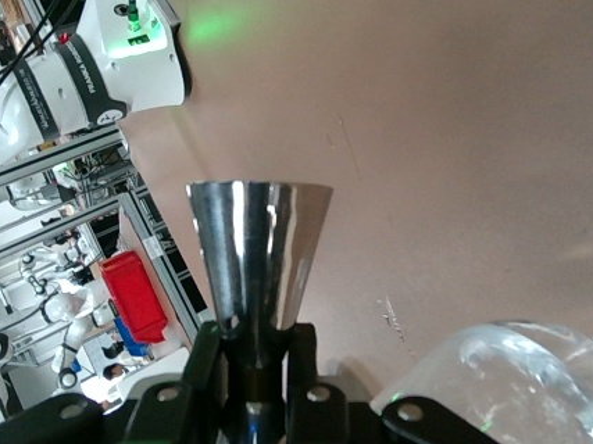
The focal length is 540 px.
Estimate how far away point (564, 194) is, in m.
0.295
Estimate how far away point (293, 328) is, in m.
0.154
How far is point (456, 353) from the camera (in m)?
0.183
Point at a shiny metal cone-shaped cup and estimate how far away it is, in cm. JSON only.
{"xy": [260, 229], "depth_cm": 13.6}
